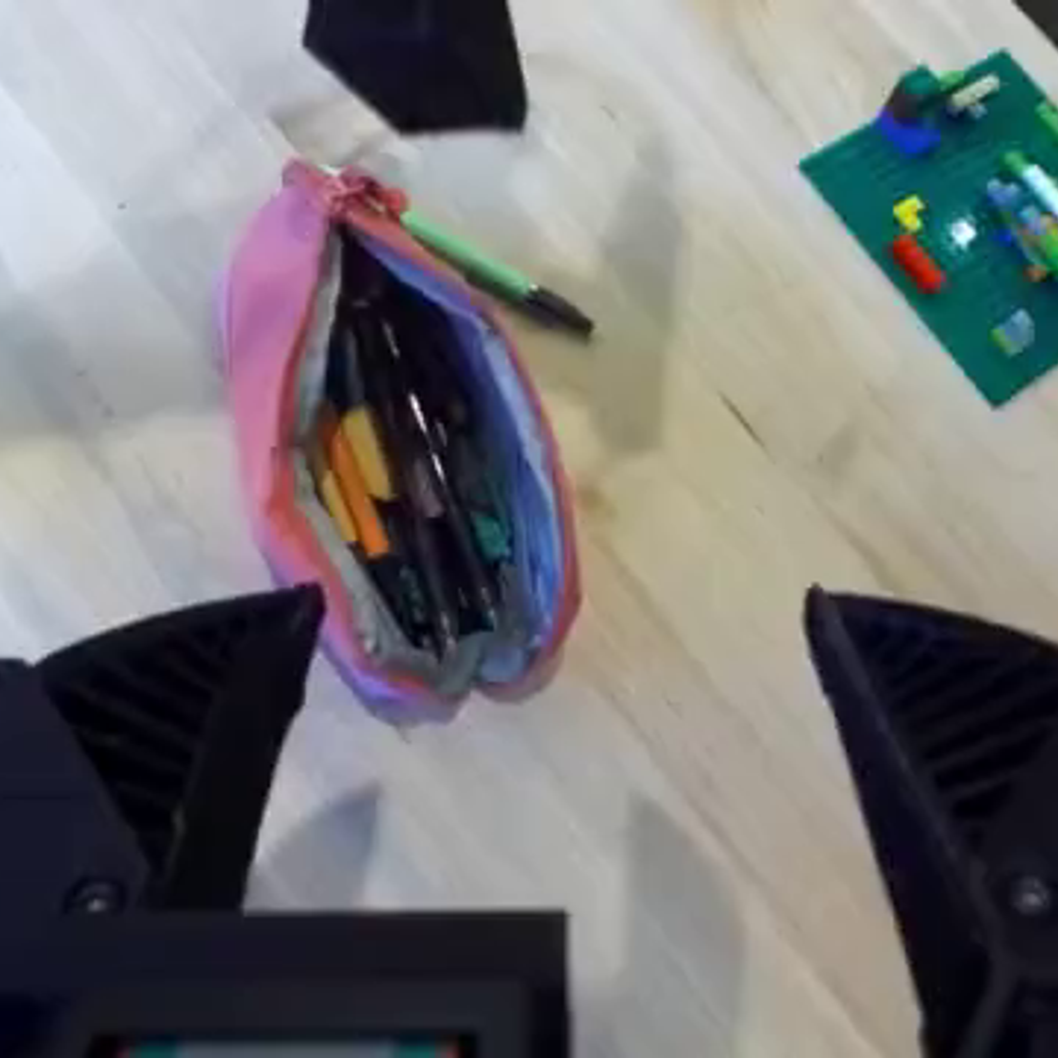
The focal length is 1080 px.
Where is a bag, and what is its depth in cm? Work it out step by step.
Position in the image: (327, 218)
Edges: (301, 163), (470, 689)
Apparent size = √((470 − 301)² + (689 − 163)²) = 552 px
True size ≈ 21.0 cm
Depth = focal length × true size / apparent size = 1080 × 21.0 / 552 = 41.1 cm
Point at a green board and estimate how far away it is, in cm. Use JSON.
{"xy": [856, 171], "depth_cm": 55.7}
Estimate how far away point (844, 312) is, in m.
0.531
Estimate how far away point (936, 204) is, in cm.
55.8
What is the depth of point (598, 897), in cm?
42.4
